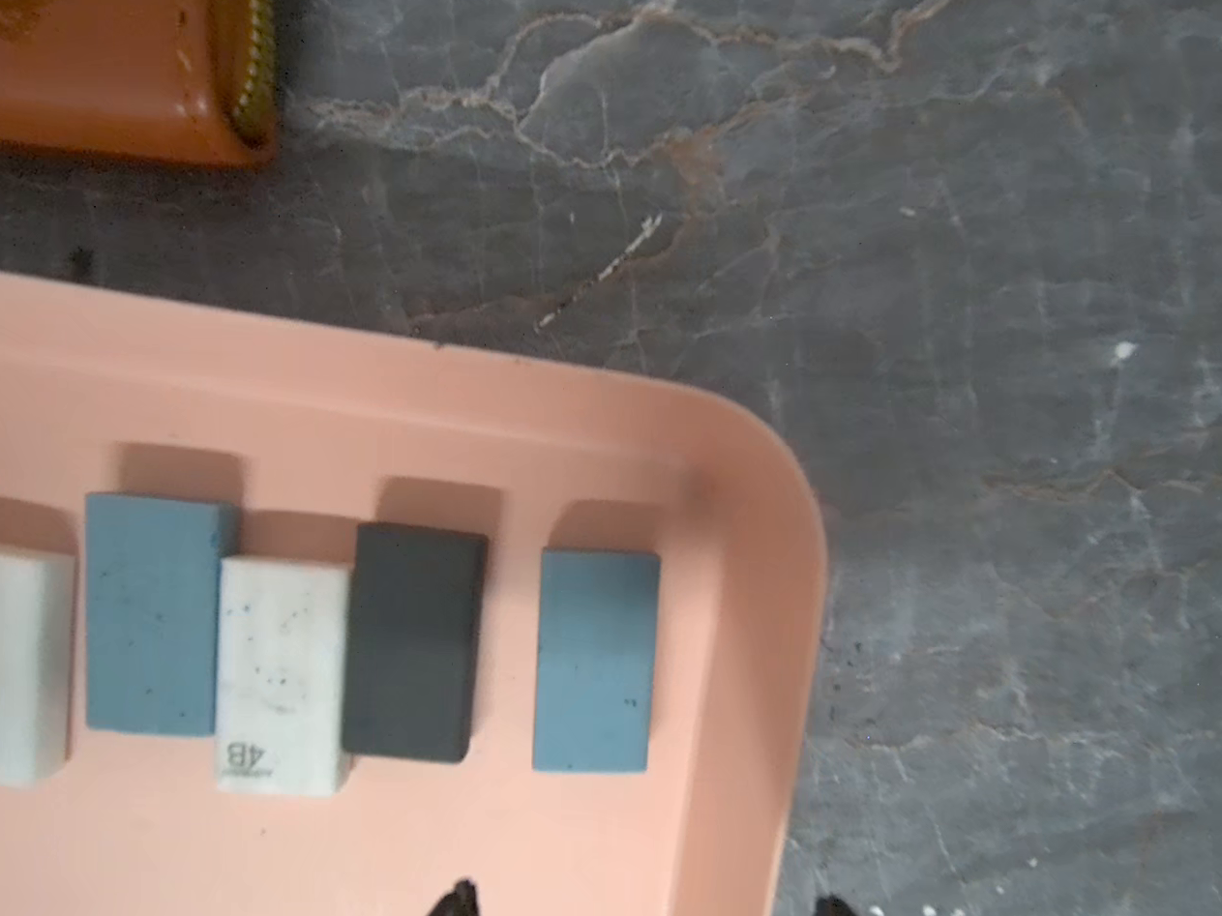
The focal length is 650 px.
the blue eraser @ (594, 662) max extent: 0.045 meters
the blue eraser @ (594, 662) aperture needed: 0.025 meters
real distance the brown case @ (9, 63) to the blue eraser @ (594, 662): 0.134 meters
the blue eraser @ (594, 662) camera distance: 0.139 meters
the brown case @ (9, 63) distance from viewpoint: 0.103 meters
